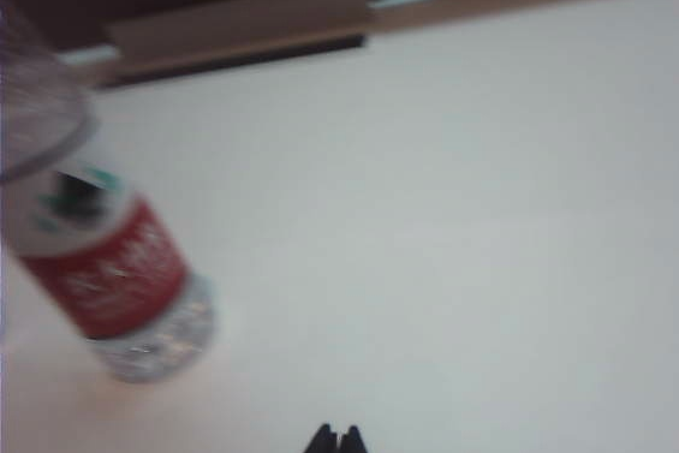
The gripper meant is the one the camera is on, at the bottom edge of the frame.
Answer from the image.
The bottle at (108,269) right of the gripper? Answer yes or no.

no

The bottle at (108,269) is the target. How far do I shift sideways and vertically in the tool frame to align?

To line the gripper up with the bottle at (108,269) in its own frame, it should move 121 mm left and 60 mm down.

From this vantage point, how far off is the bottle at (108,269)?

The camera is separated from the bottle at (108,269) by 246 mm.

